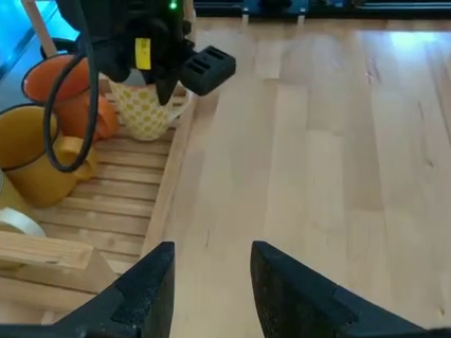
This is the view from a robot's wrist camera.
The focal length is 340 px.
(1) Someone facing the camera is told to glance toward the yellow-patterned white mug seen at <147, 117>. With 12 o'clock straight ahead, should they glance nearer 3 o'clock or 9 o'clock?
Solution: 3 o'clock
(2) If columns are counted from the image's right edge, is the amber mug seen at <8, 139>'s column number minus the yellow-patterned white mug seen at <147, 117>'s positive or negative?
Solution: positive
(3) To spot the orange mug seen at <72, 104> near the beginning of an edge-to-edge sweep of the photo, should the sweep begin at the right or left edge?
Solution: left
